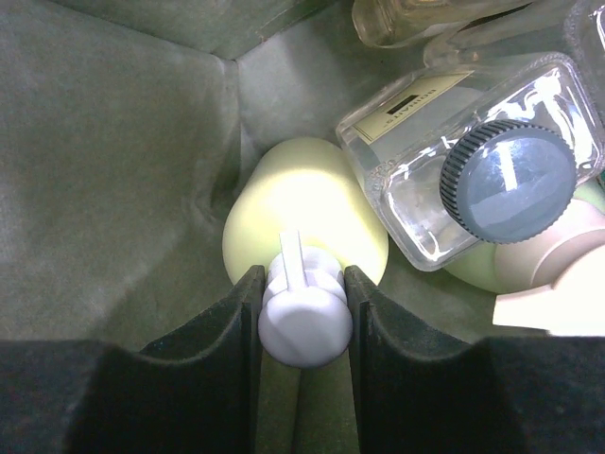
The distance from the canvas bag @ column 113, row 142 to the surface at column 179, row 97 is 0.058 m.
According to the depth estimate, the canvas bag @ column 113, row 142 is 0.113 m from the camera.
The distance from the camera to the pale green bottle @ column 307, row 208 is 0.160 m.
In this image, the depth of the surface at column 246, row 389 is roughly 0.091 m.
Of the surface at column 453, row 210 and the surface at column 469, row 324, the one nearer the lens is the surface at column 453, row 210.
